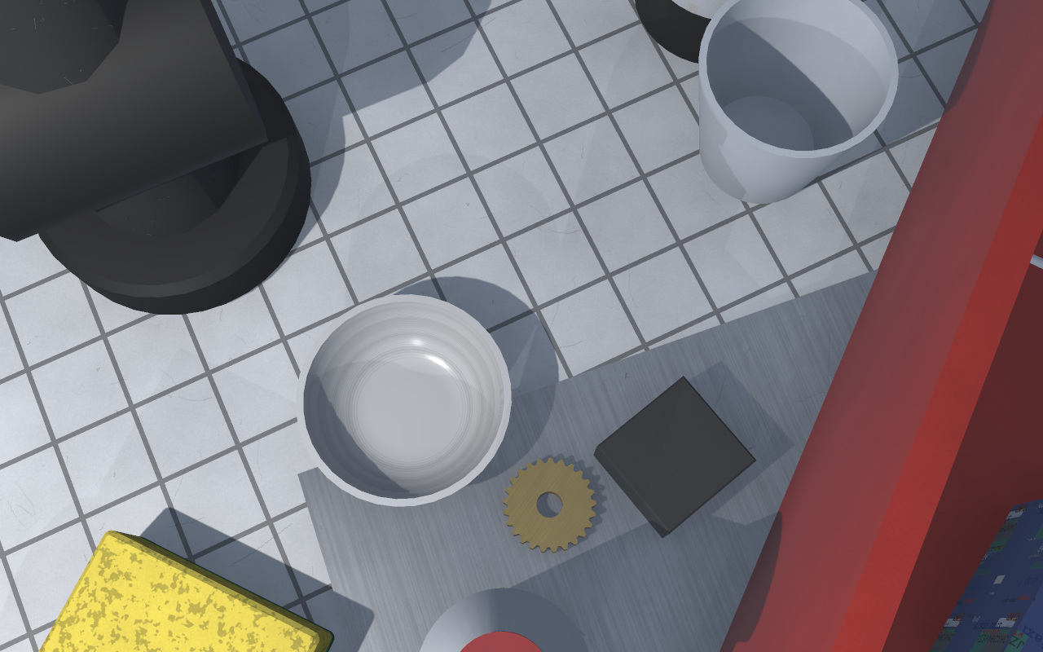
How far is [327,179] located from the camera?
0.510m

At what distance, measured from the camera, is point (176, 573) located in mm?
429

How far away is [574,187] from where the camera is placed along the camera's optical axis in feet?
1.668

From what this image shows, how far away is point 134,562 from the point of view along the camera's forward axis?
0.430 meters

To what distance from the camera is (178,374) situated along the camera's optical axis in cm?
48.7

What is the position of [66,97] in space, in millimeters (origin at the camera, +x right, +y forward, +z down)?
(-145, 358, -73)

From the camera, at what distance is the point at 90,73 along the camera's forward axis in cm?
35.7

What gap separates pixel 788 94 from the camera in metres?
0.508

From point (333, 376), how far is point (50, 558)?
0.139 m

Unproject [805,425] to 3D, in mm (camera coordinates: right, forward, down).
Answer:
(121, 478, 42)

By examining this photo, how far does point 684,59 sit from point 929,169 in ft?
0.398

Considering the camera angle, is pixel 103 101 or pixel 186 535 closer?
pixel 103 101

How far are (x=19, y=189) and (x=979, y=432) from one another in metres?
0.385

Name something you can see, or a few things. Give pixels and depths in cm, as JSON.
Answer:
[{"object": "gear", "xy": [564, 490], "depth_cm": 46.4}, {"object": "cup", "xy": [789, 91], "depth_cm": 50.6}]

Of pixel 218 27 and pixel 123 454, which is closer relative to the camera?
pixel 218 27

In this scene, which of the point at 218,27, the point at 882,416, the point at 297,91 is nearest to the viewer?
the point at 882,416

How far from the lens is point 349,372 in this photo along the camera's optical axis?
47.5 cm

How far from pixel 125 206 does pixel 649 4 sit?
24.5 centimetres
